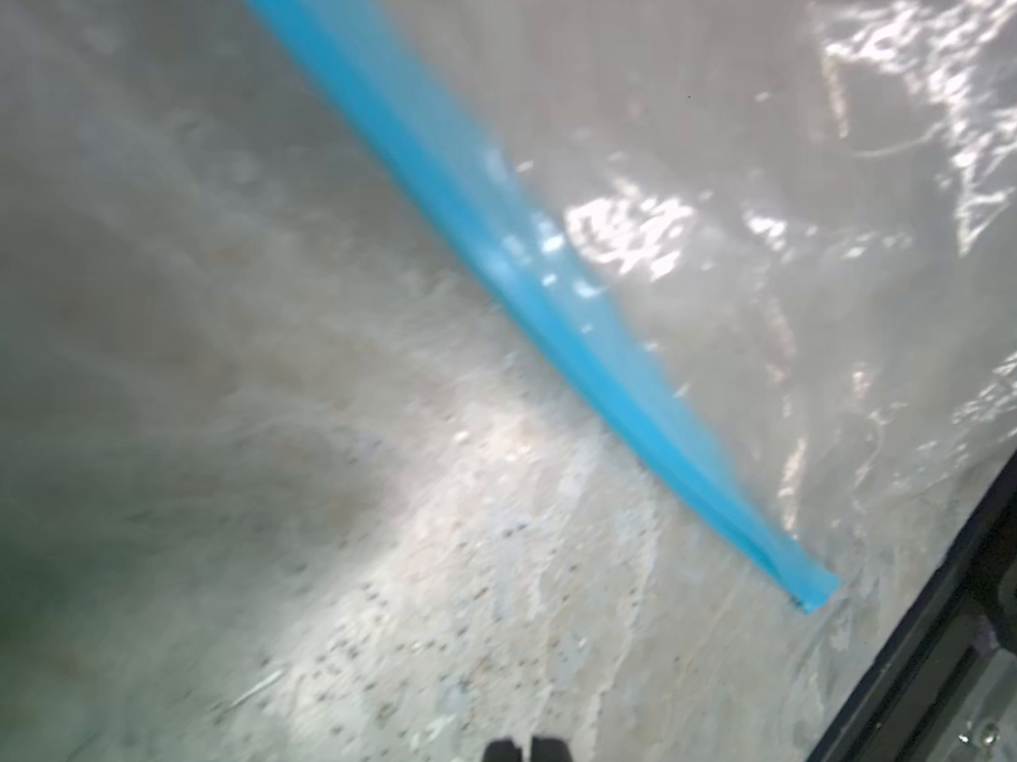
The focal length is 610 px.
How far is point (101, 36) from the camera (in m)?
0.094
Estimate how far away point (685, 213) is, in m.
0.141
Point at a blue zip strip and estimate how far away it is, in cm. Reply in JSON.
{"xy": [511, 237], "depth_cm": 12.6}
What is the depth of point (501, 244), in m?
0.125
